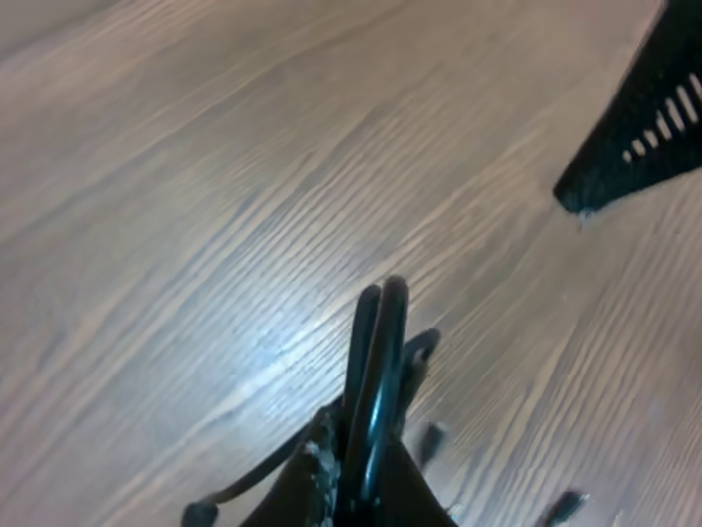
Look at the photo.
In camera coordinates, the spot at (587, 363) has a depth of 413mm.
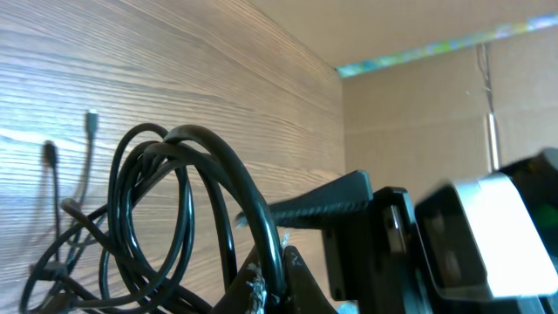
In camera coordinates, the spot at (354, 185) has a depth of 169mm.
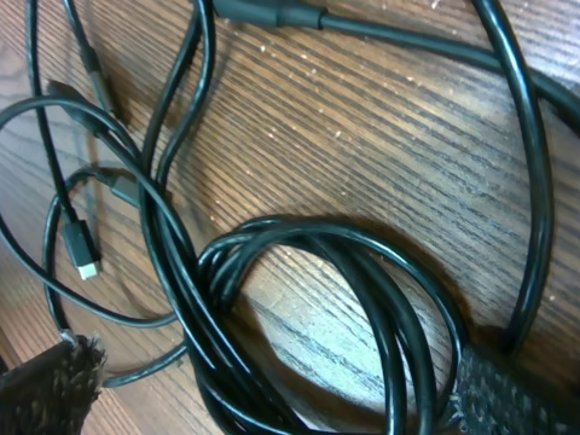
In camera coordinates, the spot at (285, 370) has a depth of 141mm.
